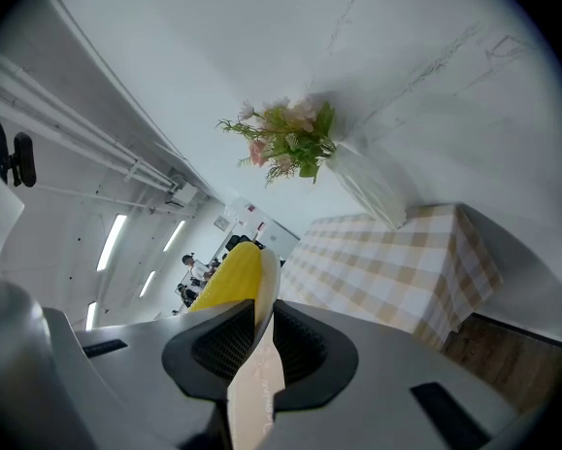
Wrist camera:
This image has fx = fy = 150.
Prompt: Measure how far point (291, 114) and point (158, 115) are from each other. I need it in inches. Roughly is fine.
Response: 43 in.

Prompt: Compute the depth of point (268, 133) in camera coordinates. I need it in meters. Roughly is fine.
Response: 0.18 m.

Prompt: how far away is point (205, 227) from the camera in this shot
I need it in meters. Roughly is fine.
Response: 4.12 m.

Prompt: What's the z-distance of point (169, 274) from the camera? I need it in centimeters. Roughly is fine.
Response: 380 cm.

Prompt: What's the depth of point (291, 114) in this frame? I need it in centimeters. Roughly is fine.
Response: 19 cm.

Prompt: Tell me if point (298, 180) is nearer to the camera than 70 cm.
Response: Yes.

